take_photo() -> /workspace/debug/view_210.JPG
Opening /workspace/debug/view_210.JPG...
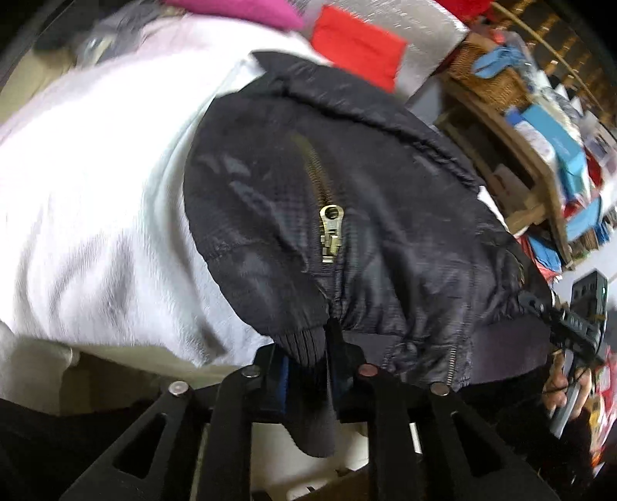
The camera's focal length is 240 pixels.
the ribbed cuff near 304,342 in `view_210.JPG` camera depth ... 91 millimetres.
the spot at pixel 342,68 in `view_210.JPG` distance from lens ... 632 millimetres.
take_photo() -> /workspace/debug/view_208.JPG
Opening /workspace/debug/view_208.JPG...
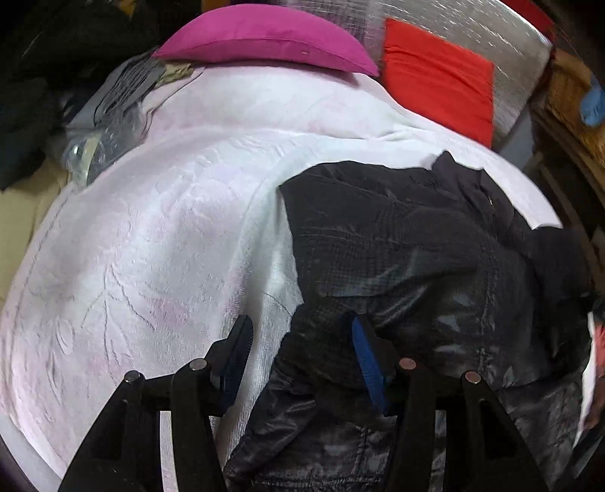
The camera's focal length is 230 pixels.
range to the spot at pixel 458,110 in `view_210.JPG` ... 891 millimetres.
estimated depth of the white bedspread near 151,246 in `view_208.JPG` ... 196 millimetres.
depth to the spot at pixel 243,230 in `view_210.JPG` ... 102 millimetres.
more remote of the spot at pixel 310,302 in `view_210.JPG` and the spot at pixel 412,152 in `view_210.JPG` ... The spot at pixel 412,152 in `view_210.JPG`.
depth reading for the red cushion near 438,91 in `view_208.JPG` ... 437 millimetres.
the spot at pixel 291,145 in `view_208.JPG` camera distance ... 307 millimetres.
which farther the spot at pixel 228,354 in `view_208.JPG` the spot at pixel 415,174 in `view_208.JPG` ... The spot at pixel 415,174 in `view_208.JPG`.
